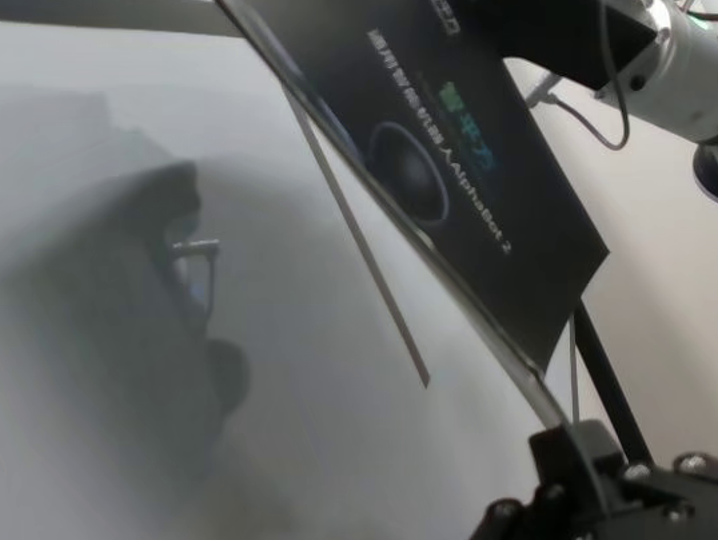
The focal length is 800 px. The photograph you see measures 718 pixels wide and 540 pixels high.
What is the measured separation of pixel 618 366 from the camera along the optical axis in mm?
1353

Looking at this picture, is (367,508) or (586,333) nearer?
(367,508)

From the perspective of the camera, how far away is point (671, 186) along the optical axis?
1.317 metres

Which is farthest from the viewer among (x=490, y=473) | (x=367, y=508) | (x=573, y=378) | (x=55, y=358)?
(x=573, y=378)

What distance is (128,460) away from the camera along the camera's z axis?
0.190 metres

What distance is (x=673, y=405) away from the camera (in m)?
1.329

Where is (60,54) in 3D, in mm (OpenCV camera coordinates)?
(-82, -59, 229)

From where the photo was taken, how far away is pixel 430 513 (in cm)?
35.4

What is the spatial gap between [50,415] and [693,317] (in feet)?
4.250

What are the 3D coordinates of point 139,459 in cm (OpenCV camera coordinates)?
(-5.3, 4.5, 19.4)

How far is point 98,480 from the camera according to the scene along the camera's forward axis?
17.9 centimetres

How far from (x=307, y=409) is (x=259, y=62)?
0.172m

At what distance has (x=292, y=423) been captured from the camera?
0.887 ft

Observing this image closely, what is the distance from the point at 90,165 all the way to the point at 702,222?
4.109 ft

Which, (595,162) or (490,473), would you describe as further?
(595,162)

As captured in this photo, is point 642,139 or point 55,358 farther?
point 642,139

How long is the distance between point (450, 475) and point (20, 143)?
27.4 cm

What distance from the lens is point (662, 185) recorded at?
132.2cm

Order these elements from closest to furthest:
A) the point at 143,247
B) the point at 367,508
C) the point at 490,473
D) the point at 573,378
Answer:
the point at 143,247 < the point at 367,508 < the point at 490,473 < the point at 573,378

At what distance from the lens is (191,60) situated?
30.6 centimetres

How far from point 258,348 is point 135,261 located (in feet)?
0.194

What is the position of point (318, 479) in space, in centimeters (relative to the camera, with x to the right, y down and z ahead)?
(-1.4, 7.1, 27.1)

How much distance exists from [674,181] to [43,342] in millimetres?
1289
